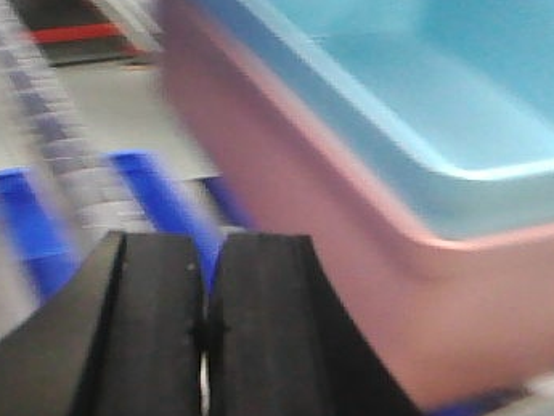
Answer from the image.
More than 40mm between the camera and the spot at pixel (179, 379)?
Yes
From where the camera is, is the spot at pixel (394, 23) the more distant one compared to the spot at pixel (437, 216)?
Yes
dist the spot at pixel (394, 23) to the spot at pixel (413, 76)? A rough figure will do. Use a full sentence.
The real-world distance between the spot at pixel (394, 23) and the spot at pixel (413, 76) is approximately 49mm.
